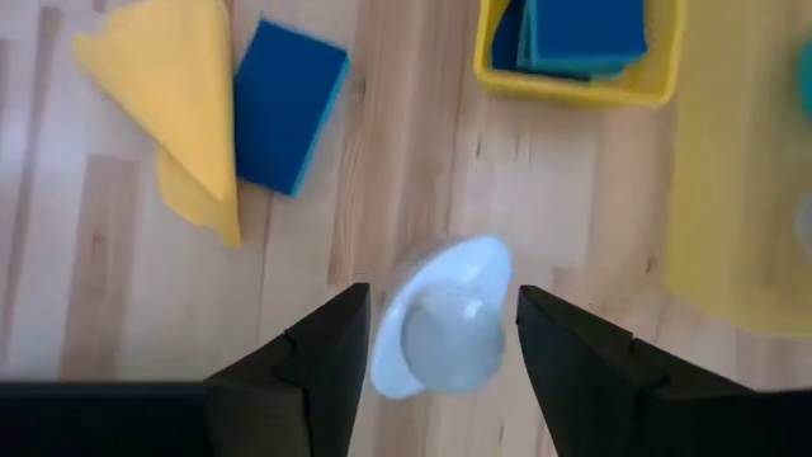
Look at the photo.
right or left: where does the blue sponge @ (x=292, y=71) have to go to get to the yellow cloth @ (x=156, y=59)?
(A) right
(B) left
(B) left
Hey, if I want the gripper to line up with the blue sponge @ (x=292, y=71), should it head down or up in the picture?
(A) up
(B) down
(A) up
down or up in the image to keep the gripper away from the yellow cloth @ (x=156, y=59)?
(A) down
(B) up
(A) down
With a forward move of 80 millimetres, do the fingertips end up short of where they'd be level with the yellow cloth @ (x=156, y=59)?
(A) No
(B) Yes
(B) Yes
